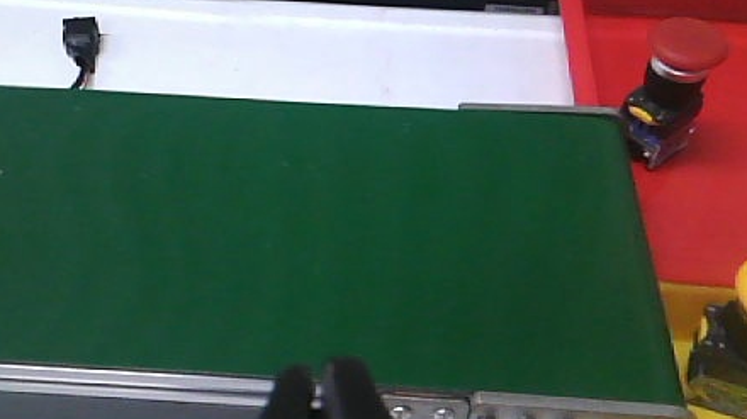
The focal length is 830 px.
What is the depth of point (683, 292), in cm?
37.8
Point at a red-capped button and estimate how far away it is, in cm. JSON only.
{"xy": [685, 43], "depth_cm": 41.5}
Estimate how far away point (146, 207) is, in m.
0.36
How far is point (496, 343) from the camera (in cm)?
31.6
